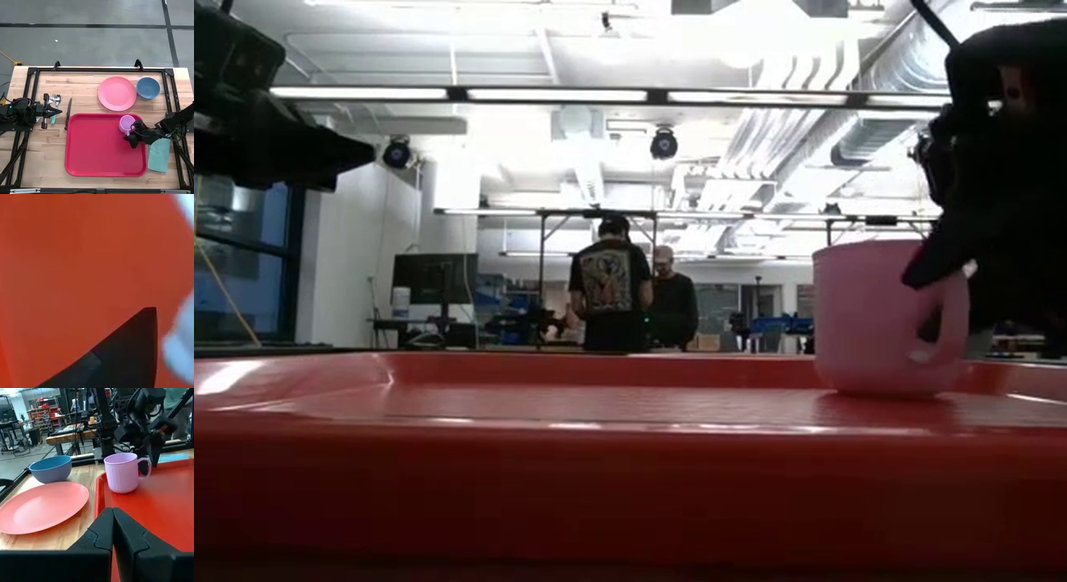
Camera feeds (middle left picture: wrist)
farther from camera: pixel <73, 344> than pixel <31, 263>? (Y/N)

N

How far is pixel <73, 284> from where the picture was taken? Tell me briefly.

The z-distance from the camera to pixel <73, 284> is 26.5 centimetres.

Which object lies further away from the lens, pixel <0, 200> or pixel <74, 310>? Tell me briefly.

Looking at pixel <0, 200> and pixel <74, 310>, the one further back is pixel <0, 200>.

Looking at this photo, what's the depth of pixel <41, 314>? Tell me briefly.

From the lens, pixel <41, 314> is about 29.4 centimetres away.

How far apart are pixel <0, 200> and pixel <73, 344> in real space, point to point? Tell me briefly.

Measured point to point, pixel <0, 200> and pixel <73, 344> are 20.7 centimetres apart.

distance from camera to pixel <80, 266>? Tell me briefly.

The z-distance from the camera to pixel <80, 266> is 26.1 centimetres.

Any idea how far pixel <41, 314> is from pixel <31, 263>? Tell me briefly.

Pixel <41, 314> and pixel <31, 263> sit about 5.4 centimetres from each other.

